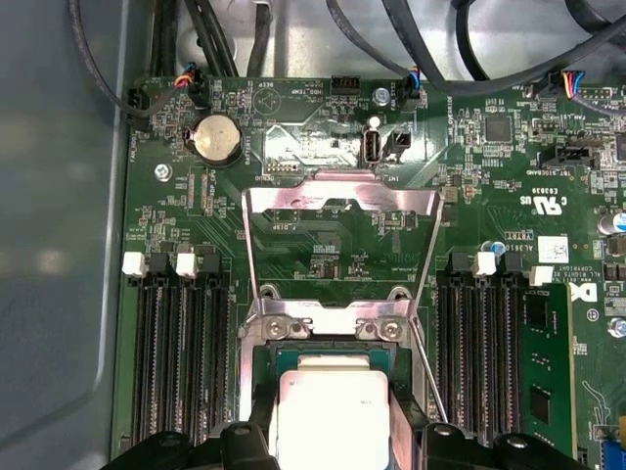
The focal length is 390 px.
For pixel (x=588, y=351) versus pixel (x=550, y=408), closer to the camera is pixel (x=550, y=408).
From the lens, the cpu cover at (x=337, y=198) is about 168 millimetres away.
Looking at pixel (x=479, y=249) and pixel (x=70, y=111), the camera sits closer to pixel (x=70, y=111).
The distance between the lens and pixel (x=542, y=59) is 187 millimetres.
